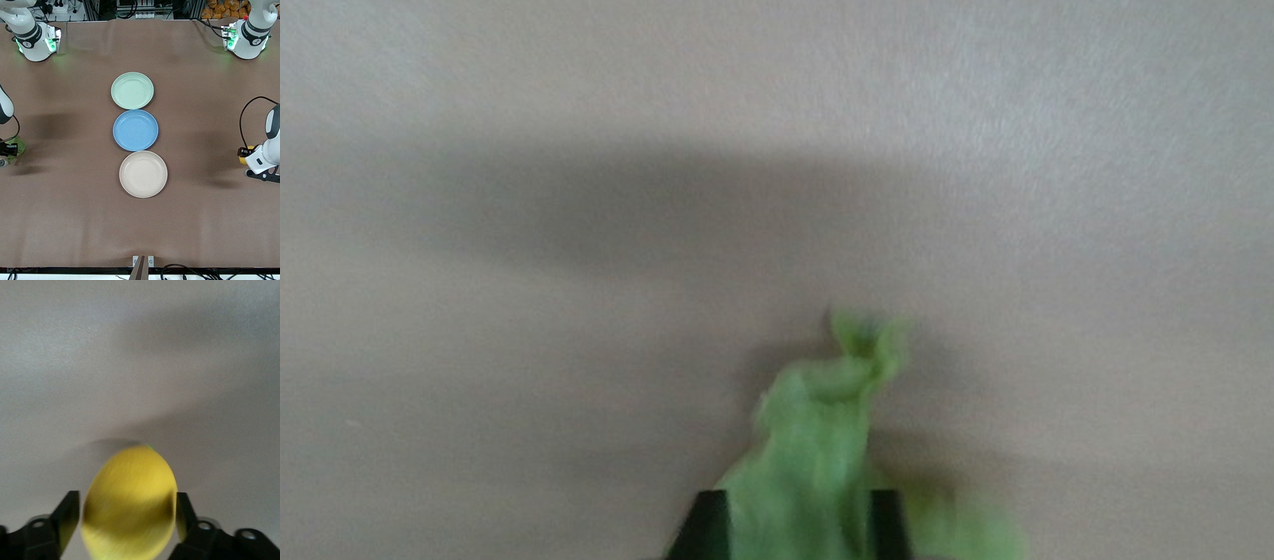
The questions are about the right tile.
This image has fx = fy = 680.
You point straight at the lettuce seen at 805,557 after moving 2 mm to the right and 12 mm down.
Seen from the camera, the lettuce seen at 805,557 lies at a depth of 171 mm.
